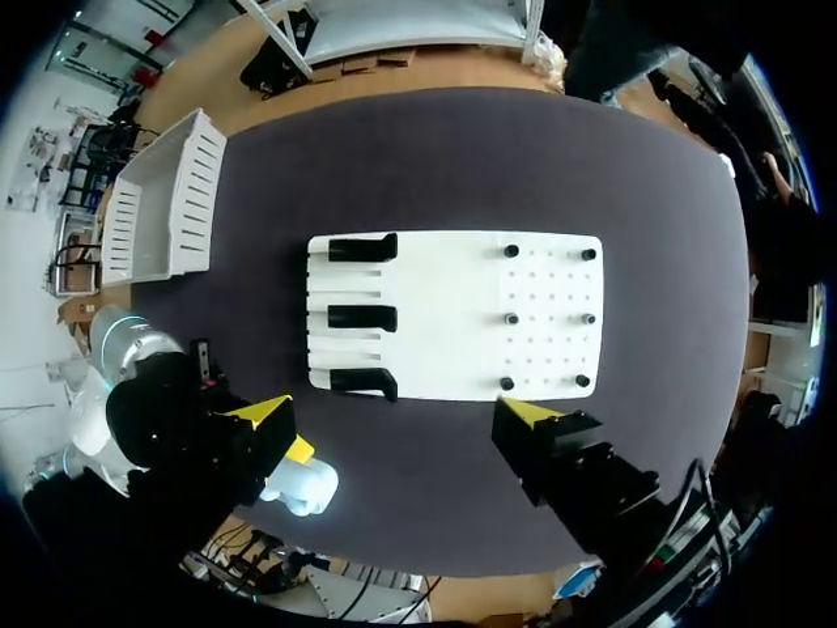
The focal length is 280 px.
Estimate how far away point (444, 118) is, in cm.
24.8
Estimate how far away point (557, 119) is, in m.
0.22
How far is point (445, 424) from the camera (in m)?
0.26
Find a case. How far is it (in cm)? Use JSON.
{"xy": [304, 486], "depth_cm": 11.0}
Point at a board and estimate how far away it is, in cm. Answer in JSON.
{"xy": [451, 315], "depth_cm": 24.7}
